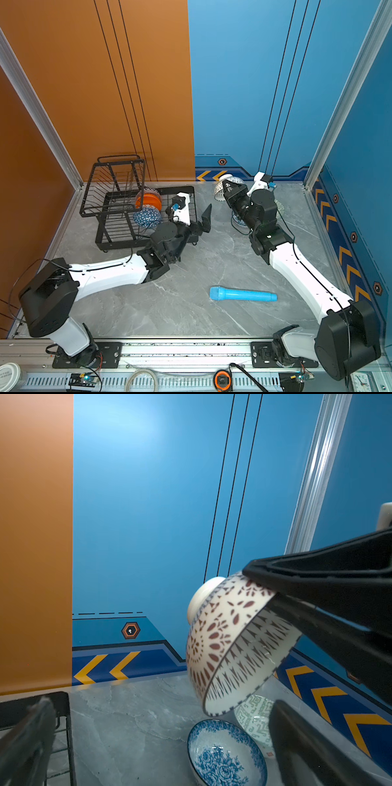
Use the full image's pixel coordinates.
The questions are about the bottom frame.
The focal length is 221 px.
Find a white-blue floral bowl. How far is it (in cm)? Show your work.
Pixel: (226, 752)
Endpoints: (188, 753), (262, 753)
Span in pixels = 262 − 188 = 74 px
Physical span ≈ 11.5 cm
Distance = focal length × physical span / span in pixels = 221 × 11.5 / 74 = 34.3 cm
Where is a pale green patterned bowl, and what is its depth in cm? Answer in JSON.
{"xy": [254, 716], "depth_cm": 45.5}
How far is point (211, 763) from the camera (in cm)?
36.6
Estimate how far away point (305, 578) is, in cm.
9.9
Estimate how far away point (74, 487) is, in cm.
42.2
